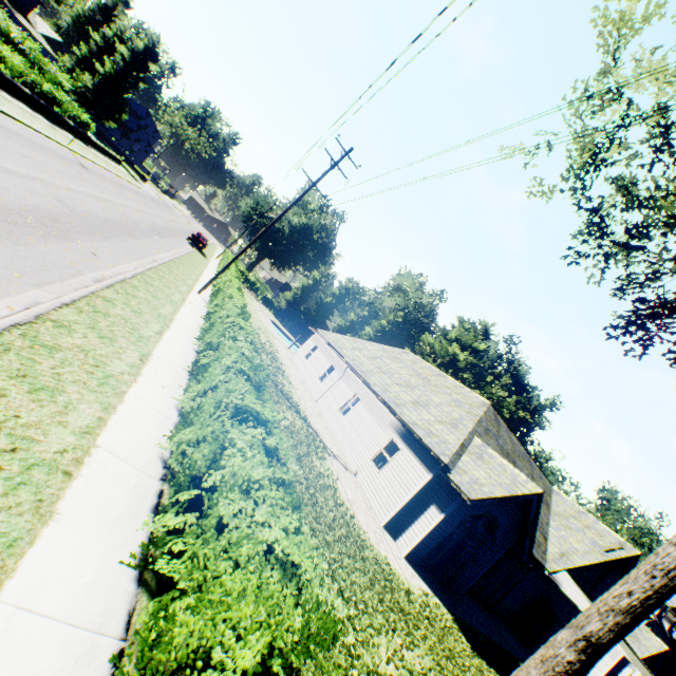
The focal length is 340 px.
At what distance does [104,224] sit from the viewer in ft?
47.7

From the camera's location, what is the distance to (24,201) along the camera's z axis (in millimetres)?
9625

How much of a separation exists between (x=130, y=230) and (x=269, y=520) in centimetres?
1894

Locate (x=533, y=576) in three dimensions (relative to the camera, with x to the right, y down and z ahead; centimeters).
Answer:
(1003, 1219, 1730)

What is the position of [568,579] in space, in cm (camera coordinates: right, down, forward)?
(1142, 1194, 1672)

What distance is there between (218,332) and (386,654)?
340 inches

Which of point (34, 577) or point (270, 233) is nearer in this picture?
point (34, 577)

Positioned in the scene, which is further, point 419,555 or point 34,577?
point 419,555

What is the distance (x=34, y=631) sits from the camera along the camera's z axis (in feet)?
9.07

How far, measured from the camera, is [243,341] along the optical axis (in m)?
9.72

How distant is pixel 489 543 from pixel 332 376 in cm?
1334

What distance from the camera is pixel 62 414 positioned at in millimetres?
4699

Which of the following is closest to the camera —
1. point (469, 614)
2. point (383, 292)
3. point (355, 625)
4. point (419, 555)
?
point (355, 625)

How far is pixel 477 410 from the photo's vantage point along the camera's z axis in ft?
61.0

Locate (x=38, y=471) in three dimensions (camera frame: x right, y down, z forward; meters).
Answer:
(-3.37, 1.50, 3.80)

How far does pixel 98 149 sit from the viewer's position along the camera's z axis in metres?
33.1

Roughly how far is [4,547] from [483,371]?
273 feet

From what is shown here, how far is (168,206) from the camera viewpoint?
176 feet

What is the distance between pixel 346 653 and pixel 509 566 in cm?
1466

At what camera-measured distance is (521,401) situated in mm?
74312

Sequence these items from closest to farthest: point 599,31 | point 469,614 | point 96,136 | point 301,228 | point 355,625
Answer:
point 355,625 < point 599,31 < point 469,614 < point 96,136 < point 301,228

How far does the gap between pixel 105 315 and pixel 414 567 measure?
13.0 m

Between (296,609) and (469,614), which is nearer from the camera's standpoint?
(296,609)
